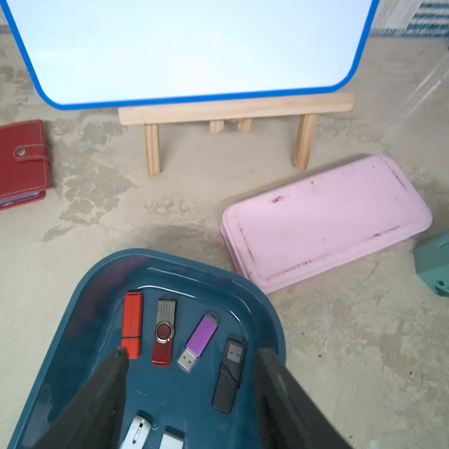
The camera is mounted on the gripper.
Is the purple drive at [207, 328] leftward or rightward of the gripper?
The purple drive at [207, 328]? right.
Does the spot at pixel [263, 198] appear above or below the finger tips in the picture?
The spot at pixel [263, 198] appears above the finger tips in the picture.
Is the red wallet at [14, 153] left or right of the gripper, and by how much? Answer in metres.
Probably 0.222 metres to the left.
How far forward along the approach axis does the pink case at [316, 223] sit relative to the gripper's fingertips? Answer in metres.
I'd say 0.164 metres.
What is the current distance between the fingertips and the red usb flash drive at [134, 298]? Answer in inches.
Something like 6.6 inches.
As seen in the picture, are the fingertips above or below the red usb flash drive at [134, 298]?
The fingertips appear below the red usb flash drive at [134, 298] in the picture.
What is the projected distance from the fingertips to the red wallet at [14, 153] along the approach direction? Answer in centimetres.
It's 25.0 centimetres.
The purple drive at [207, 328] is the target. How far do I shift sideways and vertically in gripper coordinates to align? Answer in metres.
The in-plane displacement from the gripper axis to the purple drive at [207, 328] amounts to 0.013 metres to the right and 0.104 metres down.
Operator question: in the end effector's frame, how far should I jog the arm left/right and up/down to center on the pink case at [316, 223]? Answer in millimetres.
Aligning the claw with the pink case at [316, 223] in the gripper frame takes 123 millimetres to the right and 26 millimetres down.
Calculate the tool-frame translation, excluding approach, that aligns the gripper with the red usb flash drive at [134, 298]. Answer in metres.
It's 0.058 metres to the left and 0.087 metres down in the gripper's frame.
